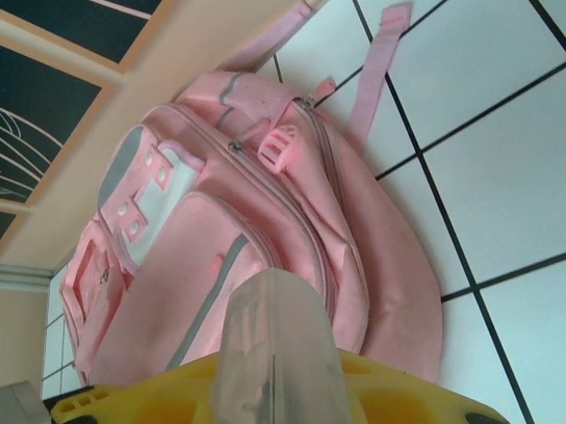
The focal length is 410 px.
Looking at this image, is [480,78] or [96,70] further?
[96,70]

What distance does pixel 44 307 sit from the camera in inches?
34.24

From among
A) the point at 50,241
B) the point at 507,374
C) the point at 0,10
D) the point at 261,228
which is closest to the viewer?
the point at 507,374

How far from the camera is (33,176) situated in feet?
1.975

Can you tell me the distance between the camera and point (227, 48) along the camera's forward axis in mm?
455

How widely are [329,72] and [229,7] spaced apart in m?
0.132

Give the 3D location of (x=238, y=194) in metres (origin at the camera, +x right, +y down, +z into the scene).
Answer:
(-0.033, -0.013, 0.306)

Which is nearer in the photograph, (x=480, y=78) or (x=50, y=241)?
(x=480, y=78)

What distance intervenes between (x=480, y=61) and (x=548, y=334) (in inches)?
6.84

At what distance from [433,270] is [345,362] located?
0.204 m

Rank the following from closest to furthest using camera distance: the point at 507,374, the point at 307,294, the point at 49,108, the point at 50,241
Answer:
1. the point at 307,294
2. the point at 507,374
3. the point at 49,108
4. the point at 50,241

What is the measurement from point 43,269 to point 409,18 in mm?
885

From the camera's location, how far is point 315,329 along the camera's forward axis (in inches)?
2.58

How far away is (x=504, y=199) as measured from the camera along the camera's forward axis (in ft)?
0.810

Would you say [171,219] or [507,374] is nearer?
[507,374]

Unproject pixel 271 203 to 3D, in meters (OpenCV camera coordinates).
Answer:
(-0.009, -0.006, 0.291)

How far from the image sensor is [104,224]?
435 mm

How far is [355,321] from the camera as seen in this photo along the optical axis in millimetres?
232

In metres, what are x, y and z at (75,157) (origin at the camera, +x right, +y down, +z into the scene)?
(-0.300, -0.079, 0.582)

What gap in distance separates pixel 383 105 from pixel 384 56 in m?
0.043

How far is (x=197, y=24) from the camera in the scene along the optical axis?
428 mm

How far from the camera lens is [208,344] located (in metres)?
0.265

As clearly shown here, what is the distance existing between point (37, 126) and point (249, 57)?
0.959 feet
